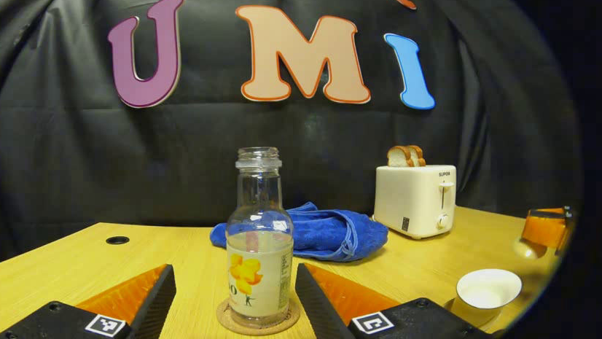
The range from the camera to the coaster at (257, 324) is 17.2 cm.
In the depth comparison of the surface at (86, 222) and the surface at (126, 289), the closer one is the surface at (126, 289).
The distance from the camera to the surface at (108, 28) is 37.3 cm.
From the viewpoint of this photo, the surface at (84, 48) is 35.5 cm away.
The range from the camera to the surface at (155, 3) is 39.5 cm.
The surface at (201, 226) is at a depth of 51.7 cm.
